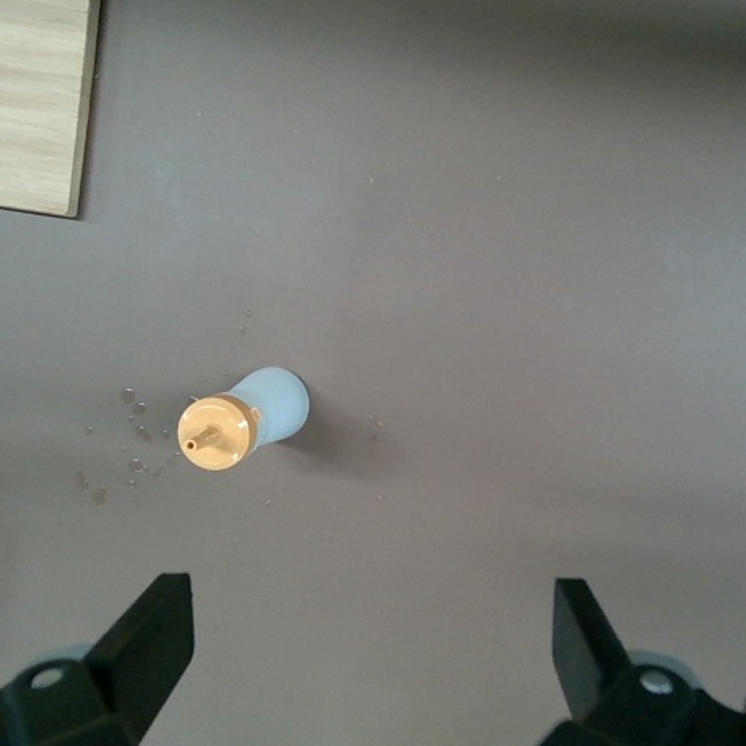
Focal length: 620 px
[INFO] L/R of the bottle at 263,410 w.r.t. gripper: left
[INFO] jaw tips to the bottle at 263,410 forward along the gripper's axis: 31.7 cm
